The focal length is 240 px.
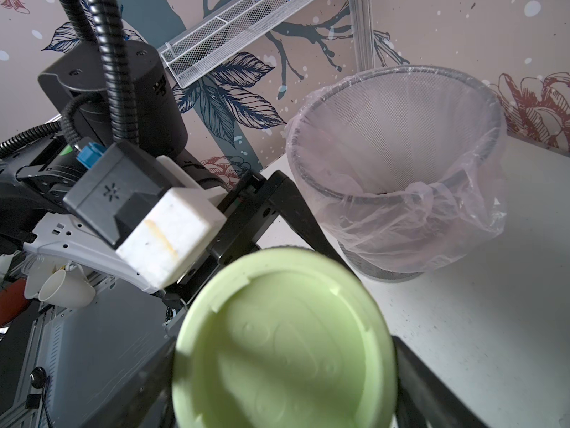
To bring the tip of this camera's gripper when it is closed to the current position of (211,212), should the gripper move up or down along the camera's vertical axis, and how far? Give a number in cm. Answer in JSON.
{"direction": "up", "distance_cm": 5.0}

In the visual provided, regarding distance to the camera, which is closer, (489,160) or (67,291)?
(489,160)

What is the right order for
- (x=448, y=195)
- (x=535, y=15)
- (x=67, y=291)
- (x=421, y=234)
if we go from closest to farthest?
(x=448, y=195)
(x=421, y=234)
(x=535, y=15)
(x=67, y=291)

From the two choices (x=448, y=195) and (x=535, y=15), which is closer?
(x=448, y=195)

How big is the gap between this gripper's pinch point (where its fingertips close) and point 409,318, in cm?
39.9

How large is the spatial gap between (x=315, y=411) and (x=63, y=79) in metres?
0.199

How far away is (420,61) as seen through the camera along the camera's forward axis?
25.78 inches

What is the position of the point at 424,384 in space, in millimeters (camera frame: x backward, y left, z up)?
(-66, -38, -44)

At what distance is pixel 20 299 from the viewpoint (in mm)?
1005

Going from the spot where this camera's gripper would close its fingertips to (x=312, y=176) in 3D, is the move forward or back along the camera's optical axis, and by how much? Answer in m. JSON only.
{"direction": "forward", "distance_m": 0.193}

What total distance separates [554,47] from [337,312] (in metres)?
0.654

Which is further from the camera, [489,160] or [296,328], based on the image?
[489,160]

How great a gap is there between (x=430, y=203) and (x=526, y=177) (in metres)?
0.412

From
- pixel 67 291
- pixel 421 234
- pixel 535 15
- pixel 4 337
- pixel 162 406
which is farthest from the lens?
pixel 4 337

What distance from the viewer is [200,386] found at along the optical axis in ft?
0.274

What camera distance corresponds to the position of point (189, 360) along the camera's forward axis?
0.271 ft

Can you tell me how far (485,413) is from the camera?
325mm

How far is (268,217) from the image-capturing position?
17.3 cm

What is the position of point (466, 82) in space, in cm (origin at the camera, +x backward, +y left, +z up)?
(-29.1, -22.0, 14.8)

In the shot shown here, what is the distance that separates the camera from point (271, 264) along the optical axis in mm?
85

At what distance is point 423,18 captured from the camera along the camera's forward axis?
58.4cm

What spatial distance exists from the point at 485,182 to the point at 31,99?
2.516 ft

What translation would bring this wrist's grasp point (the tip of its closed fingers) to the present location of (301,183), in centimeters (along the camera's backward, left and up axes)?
(-20.6, -2.2, 8.5)

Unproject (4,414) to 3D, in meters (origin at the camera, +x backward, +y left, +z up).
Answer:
(-0.571, 0.673, -0.448)

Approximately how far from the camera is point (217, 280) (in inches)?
3.34

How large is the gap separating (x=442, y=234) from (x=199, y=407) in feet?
0.926

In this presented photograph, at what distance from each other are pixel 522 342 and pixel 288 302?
450 mm
